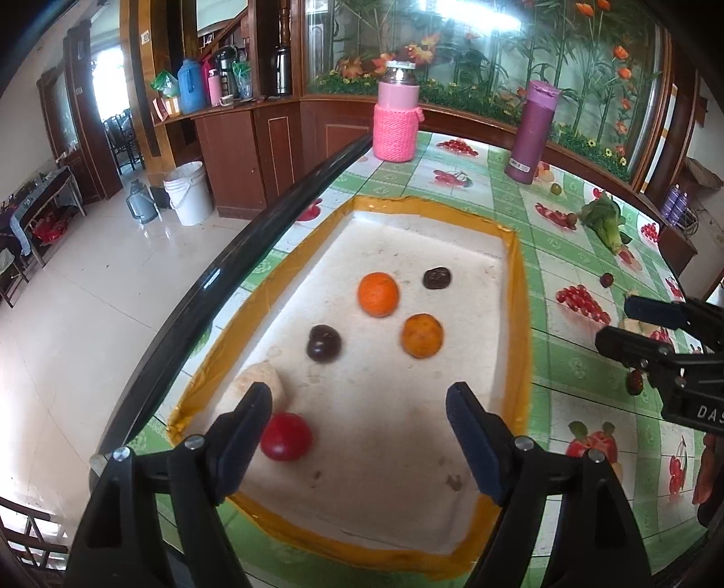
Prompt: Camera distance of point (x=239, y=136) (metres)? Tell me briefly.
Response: 1.109 metres.

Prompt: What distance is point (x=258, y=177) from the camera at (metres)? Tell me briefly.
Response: Roughly 1.292 metres.

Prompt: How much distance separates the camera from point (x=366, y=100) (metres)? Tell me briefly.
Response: 0.978 metres.

